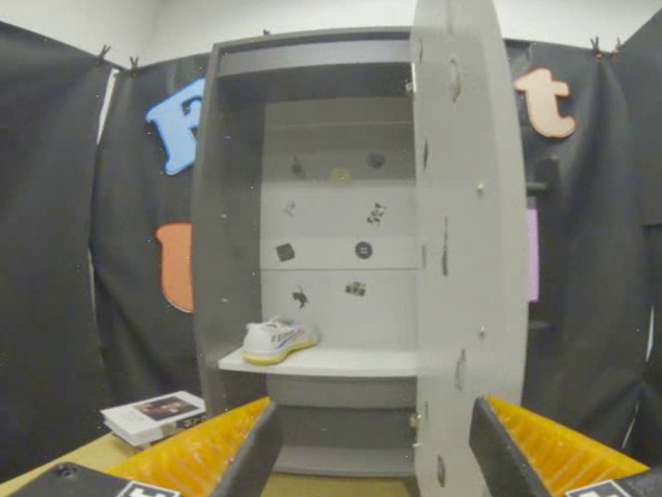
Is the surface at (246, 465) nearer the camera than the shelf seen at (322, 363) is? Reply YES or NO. YES
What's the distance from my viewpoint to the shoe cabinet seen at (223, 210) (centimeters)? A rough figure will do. About 66 cm
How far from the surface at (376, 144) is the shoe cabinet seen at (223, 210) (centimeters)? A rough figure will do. About 38 cm
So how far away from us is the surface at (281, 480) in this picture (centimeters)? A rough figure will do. About 67 cm
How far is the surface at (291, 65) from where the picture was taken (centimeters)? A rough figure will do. About 58 cm
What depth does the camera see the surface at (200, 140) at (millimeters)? About 581 mm
